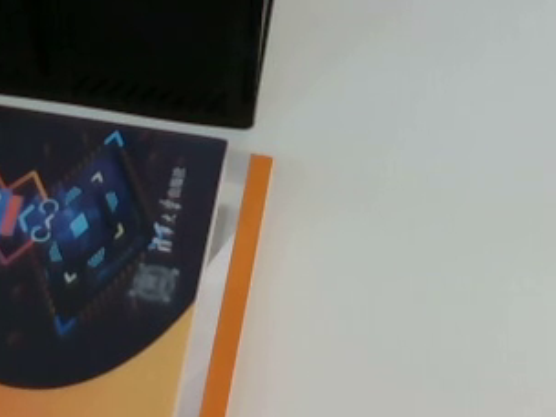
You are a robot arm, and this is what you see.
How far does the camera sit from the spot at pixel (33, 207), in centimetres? Roughly 33.8 centimetres
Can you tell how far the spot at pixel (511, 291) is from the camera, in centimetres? Roughly 38.5 centimetres
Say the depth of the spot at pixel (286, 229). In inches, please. Roughly 15.4 inches
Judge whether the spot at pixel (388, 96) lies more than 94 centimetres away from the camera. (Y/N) N
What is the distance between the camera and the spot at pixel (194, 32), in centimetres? Roughly 38.7 centimetres
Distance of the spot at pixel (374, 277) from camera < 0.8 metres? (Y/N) Y
